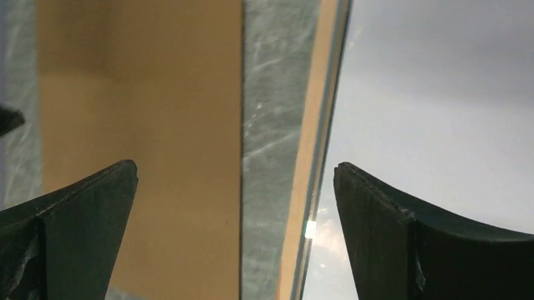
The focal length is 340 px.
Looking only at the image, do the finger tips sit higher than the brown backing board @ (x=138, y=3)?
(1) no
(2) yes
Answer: 1
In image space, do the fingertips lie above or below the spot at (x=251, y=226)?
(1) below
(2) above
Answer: 2
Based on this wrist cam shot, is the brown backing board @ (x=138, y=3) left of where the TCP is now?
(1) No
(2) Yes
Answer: 2
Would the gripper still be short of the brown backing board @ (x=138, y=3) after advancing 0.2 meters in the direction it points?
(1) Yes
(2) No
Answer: 1
